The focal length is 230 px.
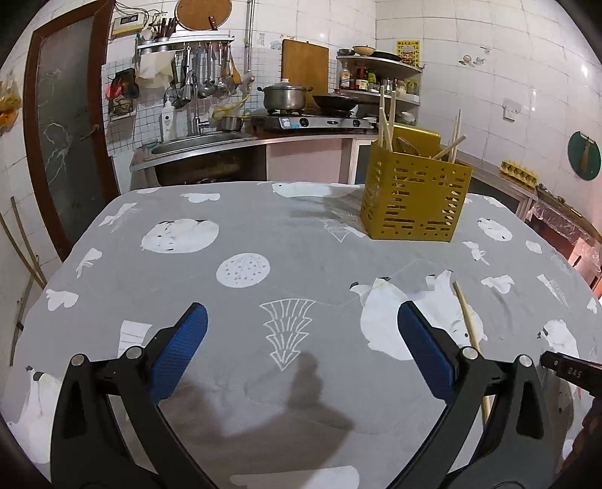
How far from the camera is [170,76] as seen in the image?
0.88 meters

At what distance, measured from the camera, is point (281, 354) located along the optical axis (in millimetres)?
172

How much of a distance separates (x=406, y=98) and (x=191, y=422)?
84.17 inches

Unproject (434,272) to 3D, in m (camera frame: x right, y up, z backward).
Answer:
(0.170, -0.042, -0.261)

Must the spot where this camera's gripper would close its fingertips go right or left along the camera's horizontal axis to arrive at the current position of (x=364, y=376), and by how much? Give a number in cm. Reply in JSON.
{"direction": "right", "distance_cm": 5.0}

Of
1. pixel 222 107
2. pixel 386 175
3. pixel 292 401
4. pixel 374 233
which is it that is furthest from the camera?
pixel 222 107

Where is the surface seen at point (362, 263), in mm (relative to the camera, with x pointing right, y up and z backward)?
(74, -29, -276)

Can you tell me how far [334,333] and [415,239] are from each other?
0.708ft

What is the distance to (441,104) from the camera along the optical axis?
1416 mm

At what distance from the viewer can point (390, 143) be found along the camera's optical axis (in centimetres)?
25.0

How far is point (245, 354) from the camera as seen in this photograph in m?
0.17

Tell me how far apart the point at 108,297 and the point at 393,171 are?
375mm

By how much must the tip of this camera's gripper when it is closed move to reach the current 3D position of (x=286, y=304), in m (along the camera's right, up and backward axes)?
(-0.013, -0.028, -0.087)

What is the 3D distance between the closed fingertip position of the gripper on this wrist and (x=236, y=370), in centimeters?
8.6

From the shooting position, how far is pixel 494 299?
0.22 m

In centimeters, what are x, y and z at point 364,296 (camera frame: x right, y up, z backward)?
(6.5, -5.9, -23.1)

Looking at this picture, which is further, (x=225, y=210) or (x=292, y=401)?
(x=225, y=210)

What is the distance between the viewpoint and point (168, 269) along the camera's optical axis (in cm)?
24.2

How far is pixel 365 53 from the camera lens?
1.35 m

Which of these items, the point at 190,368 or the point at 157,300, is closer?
the point at 190,368

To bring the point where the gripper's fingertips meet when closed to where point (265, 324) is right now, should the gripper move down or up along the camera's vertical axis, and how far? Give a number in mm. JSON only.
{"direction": "down", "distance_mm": 41}

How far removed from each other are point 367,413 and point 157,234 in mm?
334

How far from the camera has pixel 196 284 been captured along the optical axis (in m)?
0.23

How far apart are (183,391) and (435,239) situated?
38.0cm

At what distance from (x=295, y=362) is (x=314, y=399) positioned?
3.5cm

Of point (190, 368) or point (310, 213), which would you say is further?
point (310, 213)

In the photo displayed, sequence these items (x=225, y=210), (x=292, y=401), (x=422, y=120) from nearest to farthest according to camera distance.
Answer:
(x=292, y=401), (x=225, y=210), (x=422, y=120)
